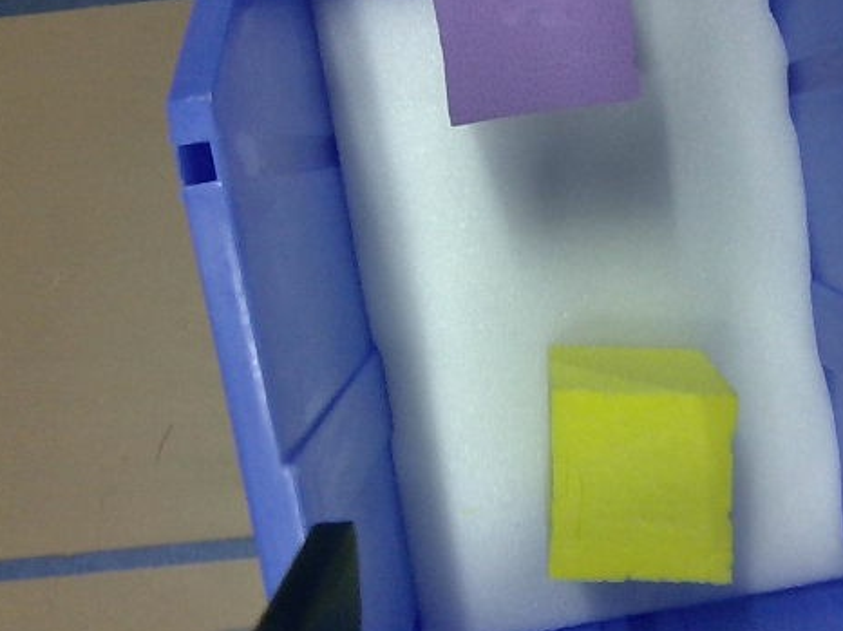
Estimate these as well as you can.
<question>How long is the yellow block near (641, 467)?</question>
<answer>8.1 cm</answer>
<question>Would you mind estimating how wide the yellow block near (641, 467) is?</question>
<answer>5.8 cm</answer>
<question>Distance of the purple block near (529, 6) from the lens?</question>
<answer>25.2 cm</answer>
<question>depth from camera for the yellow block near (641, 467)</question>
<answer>26.5 cm</answer>
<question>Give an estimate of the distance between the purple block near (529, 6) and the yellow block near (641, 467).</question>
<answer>14.7 cm</answer>
